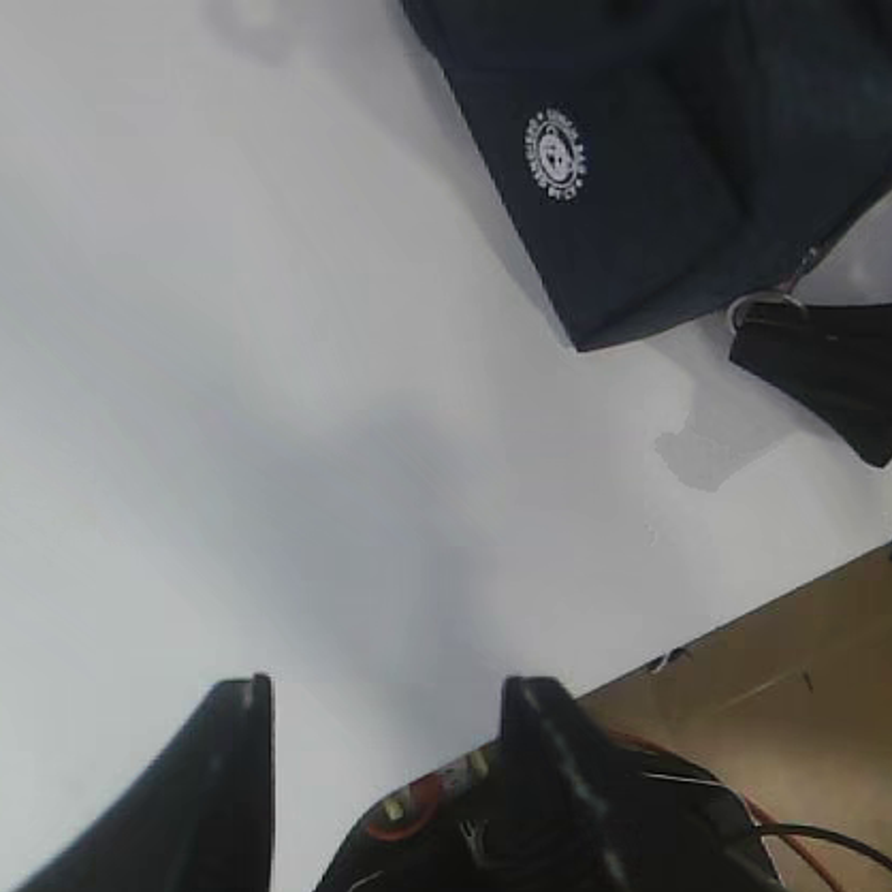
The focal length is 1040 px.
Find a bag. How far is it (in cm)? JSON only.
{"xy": [683, 150], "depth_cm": 30.1}
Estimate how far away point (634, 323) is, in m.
0.380
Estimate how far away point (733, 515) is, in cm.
42.3
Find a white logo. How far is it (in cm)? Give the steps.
Location: (555, 158)
Edges: (541, 111), (571, 200)
Size in pixels = √((571 − 541)² + (200 − 111)²) = 94 px
Physical size ≈ 3.1 cm
Depth = focal length × physical size ÷ size in pixels = 1040 × 3.1 ÷ 94 = 34.3 cm
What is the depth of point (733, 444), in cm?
42.8
